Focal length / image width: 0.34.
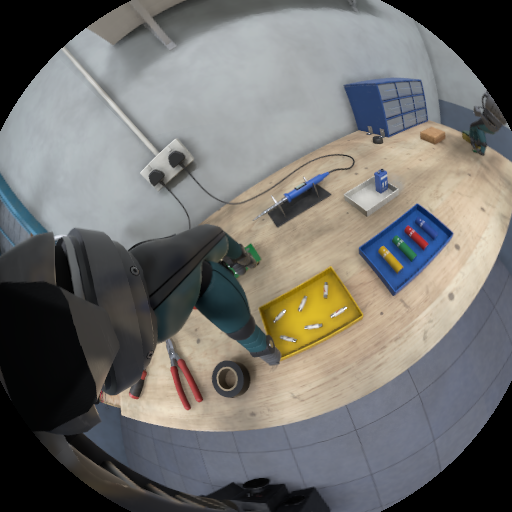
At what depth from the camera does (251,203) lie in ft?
1.628

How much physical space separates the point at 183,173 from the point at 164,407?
64.8 cm

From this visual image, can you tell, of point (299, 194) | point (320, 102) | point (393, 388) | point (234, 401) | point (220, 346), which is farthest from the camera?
point (393, 388)

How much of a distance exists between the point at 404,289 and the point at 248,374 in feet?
0.851

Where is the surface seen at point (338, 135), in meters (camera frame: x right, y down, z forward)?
(0.313, -0.458, 0.486)

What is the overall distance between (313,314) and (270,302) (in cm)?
7.0

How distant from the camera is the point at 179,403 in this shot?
231mm

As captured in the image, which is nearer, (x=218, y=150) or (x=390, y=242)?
(x=390, y=242)

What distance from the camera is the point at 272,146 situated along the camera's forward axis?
48.5 cm

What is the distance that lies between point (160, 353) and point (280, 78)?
85.2cm

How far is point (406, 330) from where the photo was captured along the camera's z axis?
14.4 centimetres

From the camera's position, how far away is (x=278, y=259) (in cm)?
32.4

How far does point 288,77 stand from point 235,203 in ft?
1.549

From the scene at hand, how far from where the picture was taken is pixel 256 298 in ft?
0.978

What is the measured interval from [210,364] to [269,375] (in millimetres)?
118

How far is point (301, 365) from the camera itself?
0.639 ft

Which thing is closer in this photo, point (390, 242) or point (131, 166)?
point (390, 242)

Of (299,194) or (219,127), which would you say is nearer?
(299,194)

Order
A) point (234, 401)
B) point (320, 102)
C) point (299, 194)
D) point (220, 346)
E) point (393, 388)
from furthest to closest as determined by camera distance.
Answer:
point (393, 388), point (320, 102), point (299, 194), point (220, 346), point (234, 401)

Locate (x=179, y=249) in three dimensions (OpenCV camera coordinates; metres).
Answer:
(-0.035, -0.003, 0.074)

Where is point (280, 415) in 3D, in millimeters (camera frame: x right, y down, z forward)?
(33, 217, 160)

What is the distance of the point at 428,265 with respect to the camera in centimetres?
16.3

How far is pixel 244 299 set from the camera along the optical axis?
10.1 cm
